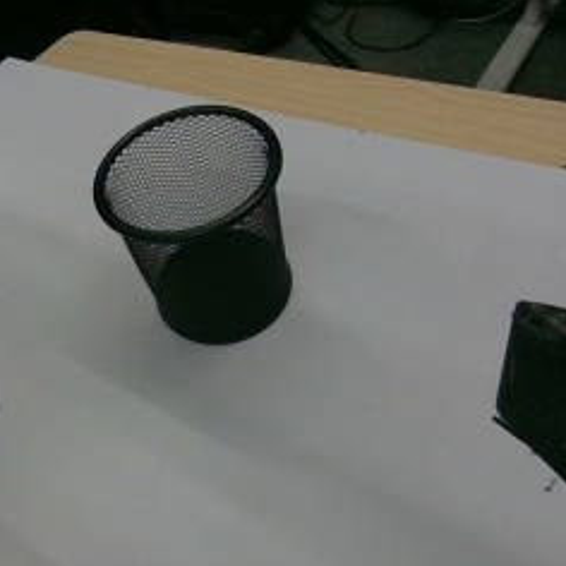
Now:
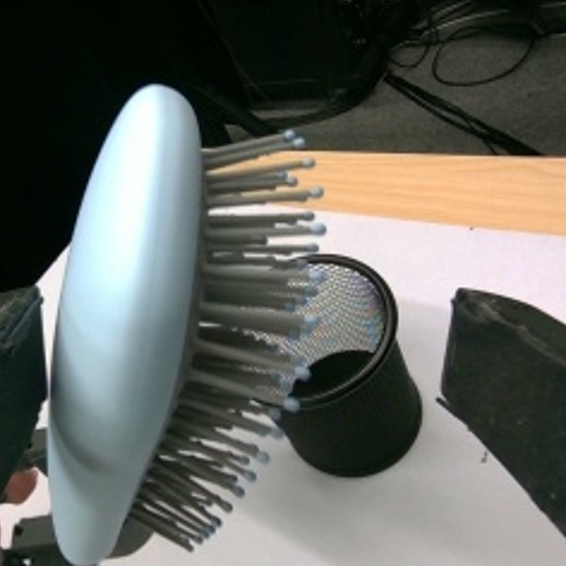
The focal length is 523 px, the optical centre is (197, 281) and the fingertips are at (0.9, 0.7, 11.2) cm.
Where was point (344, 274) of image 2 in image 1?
[233, 126]
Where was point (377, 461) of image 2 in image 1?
[239, 330]
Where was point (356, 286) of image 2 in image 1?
[243, 136]
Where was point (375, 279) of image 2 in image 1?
[266, 132]
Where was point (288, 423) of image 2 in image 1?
[153, 277]
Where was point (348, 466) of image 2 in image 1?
[208, 332]
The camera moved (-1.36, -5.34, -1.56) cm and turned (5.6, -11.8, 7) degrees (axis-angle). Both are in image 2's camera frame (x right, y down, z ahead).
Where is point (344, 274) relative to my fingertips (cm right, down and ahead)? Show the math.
Same point in image 1: (233, 126)
Lens distortion: small
Without the rotation = (233, 126) rotated by (-5.6, 11.8, -7) degrees = (325, 166)
Disparity in y = 166 - 274 = -108 px
Pixels from centre = 166 - 281 = -115 px
Depth = (focal length * move down - pixels from centre * move ahead) / disparity = (523 * (-5.34) - (-115) * (-1.56)) / (-108) = (-2792.82 - 179.4) / (-108) = -2972.22 / (-108) = 27.5 cm
Right of the camera = (x - centre x) * depth / focal length = (344 - 197) * 27.5 / 523 = 7.7 cm
Down from the camera = (y - centre y) * depth / focal length = (274 - 281) * 27.5 / 523 = -0.4 cm
From the fingertips = (right, down, depth) - fingertips = (7.7, -0.4, 27.5) - (0.9, 0.7, 11.2) = (6.8, -1.1, 16.3) cm
If I closed now, would that point be between the fingertips? no
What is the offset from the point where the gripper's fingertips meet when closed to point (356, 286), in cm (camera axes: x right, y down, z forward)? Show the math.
Same point in image 1: (243, 136)
Lens distortion: small
Without the rotation = (243, 136) rotated by (-5.6, 11.8, -7) degrees = (337, 174)
Disparity in y = 174 - 286 = -112 px
Pixels from centre = 174 - 281 = -107 px
Depth = (focal length * move down - pixels from centre * move ahead) / disparity = (523 * (-5.34) - (-107) * (-1.56)) / (-112) = (-2792.82 - 166.92) / (-112) = -2959.74 / (-112) = 26.4 cm
Right of the camera = (x - centre x) * depth / focal length = (356 - 197) * 26.4 / 523 = 8.0 cm
Down from the camera = (y - centre y) * depth / focal length = (286 - 281) * 26.4 / 523 = 0.3 cm
From the fingertips = (right, down, depth) - fingertips = (8.0, 0.3, 26.4) - (0.9, 0.7, 11.2) = (7.1, -0.4, 15.2) cm
If I closed now, would that point be between the fingertips? no
